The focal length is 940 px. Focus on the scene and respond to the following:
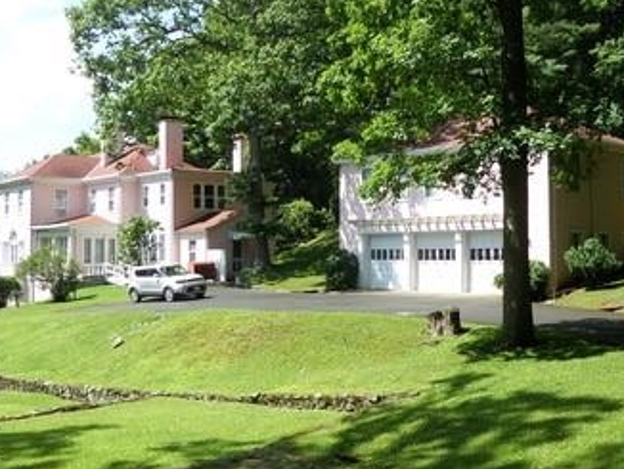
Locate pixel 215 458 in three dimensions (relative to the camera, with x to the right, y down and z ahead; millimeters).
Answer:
(-1370, 3177, 13422)

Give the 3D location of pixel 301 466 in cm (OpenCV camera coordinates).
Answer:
(-14, 306, 1247)

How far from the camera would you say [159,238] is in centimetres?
5571

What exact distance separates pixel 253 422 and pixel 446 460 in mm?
6345

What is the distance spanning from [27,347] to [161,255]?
75.1 ft

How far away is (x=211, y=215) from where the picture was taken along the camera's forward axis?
56925 millimetres

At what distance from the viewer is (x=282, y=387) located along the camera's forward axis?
20957 mm

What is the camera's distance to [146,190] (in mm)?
58268

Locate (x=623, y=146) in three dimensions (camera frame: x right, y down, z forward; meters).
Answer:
(12.46, -3.53, 37.39)

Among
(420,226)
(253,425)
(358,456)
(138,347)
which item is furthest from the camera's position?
(420,226)

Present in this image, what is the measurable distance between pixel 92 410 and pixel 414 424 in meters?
8.70

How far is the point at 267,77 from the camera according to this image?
149ft

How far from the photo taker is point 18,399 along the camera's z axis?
25.1m

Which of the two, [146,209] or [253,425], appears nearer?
[253,425]

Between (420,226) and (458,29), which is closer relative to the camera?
(458,29)

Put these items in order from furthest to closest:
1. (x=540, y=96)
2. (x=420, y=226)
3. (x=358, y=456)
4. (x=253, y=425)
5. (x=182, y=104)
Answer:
(x=182, y=104) > (x=420, y=226) > (x=540, y=96) > (x=253, y=425) > (x=358, y=456)

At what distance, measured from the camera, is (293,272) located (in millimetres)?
47377

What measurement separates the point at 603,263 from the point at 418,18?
52.0 feet

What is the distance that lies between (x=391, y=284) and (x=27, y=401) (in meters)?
17.9

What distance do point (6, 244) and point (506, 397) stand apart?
54330 millimetres

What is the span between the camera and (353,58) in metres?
21.1

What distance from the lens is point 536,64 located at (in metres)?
25.9

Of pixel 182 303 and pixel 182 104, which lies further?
pixel 182 104
